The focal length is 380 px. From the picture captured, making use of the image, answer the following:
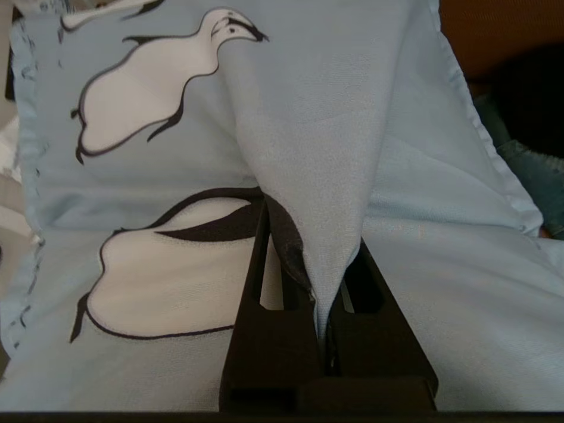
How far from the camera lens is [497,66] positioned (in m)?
0.577

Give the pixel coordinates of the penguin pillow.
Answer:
(162, 276)

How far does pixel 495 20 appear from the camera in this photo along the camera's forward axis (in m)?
0.496

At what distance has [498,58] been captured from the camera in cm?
56.1

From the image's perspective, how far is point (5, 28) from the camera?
59.1cm

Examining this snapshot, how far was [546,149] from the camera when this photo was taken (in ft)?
1.710

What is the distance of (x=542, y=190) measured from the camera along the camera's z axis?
20.65 inches

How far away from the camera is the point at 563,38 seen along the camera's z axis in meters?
0.508
